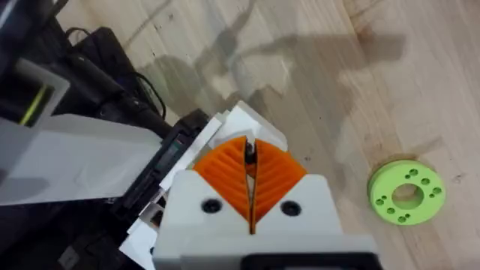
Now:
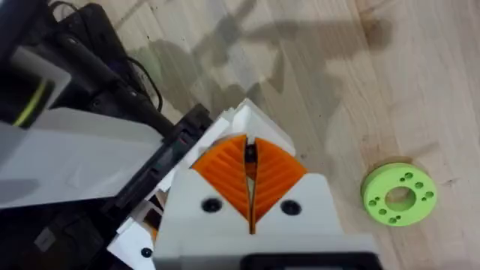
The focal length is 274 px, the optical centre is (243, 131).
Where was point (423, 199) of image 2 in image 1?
[431, 196]
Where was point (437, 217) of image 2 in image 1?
[449, 215]
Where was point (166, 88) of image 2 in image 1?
[172, 100]
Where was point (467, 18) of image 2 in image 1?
[457, 13]
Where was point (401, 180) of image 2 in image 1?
[407, 177]
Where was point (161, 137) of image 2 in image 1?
[160, 139]
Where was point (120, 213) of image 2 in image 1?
[128, 212]
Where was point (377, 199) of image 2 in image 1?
[384, 197]
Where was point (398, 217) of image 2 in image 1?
[407, 215]
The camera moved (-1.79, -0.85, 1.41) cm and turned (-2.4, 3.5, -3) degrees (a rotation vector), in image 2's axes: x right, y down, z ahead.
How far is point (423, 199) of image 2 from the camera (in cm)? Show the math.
In image 1: (431, 196)
Lens distortion: small
With the camera's turn undone = (431, 196) rotated by (2.4, -3.5, 3) degrees = (403, 191)
Disparity in x = 403 - 423 = -20 px
Pixels from centre = 403 - 243 = 160 px
Depth = (focal length * move right - pixels from centre * move ahead) / disparity = (274 * (-1.79) - 160 * 1.41) / (-20) = (-490.46 - 225.6) / (-20) = -716.06 / (-20) = 35.8 cm
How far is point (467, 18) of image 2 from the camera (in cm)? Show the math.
In image 1: (457, 13)
Lens distortion: small
With the camera's turn undone = (457, 13) rotated by (2.4, -3.5, 3) degrees = (441, 16)
Disparity in x = 441 - 467 = -26 px
Pixels from centre = 441 - 243 = 198 px
Depth = (focal length * move right - pixels from centre * move ahead) / disparity = (274 * (-1.79) - 198 * 1.41) / (-26) = (-490.46 - 279.18) / (-26) = -769.64 / (-26) = 29.6 cm
